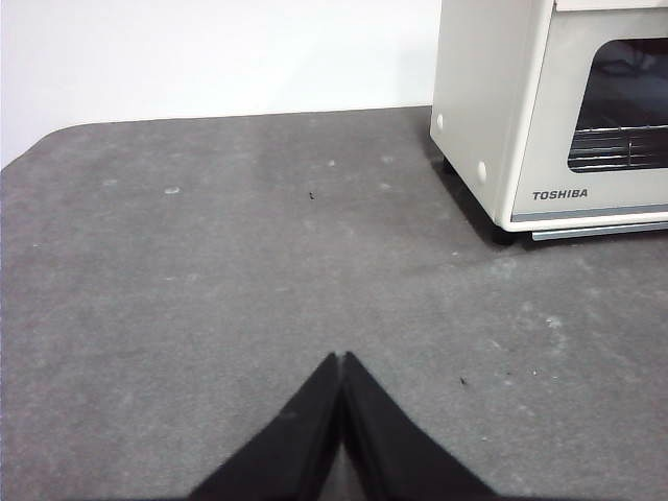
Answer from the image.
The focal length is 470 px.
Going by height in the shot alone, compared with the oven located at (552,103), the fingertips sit lower.
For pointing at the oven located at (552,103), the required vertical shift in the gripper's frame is up.
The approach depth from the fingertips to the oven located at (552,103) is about 8.5 in.
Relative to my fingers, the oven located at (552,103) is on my right.
